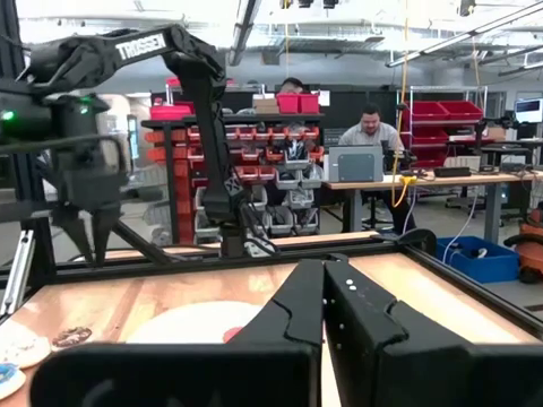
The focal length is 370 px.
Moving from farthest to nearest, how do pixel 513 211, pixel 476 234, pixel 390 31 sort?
pixel 390 31 > pixel 513 211 > pixel 476 234

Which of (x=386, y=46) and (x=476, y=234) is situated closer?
(x=476, y=234)

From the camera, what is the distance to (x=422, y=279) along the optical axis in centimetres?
63.8

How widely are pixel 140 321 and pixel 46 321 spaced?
0.454 ft

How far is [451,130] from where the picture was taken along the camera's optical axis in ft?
11.10

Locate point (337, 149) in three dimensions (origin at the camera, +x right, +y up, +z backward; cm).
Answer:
(41.4, 33.4, -227.0)

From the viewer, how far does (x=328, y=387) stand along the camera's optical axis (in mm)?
378

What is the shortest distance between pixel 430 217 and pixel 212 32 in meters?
3.37

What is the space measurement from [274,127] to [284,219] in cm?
57.1

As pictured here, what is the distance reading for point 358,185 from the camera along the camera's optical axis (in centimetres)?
221.7

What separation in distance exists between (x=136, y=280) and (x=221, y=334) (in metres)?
0.28

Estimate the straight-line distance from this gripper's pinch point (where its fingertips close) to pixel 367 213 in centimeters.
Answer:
271.1

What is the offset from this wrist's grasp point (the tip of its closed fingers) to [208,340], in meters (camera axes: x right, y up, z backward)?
(-0.093, -0.152, -0.349)

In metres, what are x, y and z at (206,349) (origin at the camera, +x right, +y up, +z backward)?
(-0.006, -0.014, -0.035)

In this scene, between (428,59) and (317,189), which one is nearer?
(317,189)

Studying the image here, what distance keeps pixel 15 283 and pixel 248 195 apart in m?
0.42

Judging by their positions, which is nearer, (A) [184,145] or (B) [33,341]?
(B) [33,341]

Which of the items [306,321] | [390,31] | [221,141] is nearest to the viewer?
[306,321]

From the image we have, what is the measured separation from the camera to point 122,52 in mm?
482

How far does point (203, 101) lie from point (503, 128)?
3648mm

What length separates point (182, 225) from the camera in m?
2.49

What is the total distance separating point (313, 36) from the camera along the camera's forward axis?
179.53 inches

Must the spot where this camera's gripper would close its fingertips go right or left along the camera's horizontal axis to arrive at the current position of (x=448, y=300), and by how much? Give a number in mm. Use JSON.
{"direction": "right", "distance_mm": 261}

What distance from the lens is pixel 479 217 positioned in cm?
349.4

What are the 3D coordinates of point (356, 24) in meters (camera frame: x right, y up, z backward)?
(1.036, 2.172, -4.387)

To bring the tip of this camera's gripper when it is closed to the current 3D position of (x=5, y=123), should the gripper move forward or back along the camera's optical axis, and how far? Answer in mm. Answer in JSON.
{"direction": "forward", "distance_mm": 259}

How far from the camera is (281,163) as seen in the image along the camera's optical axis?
87.98 inches
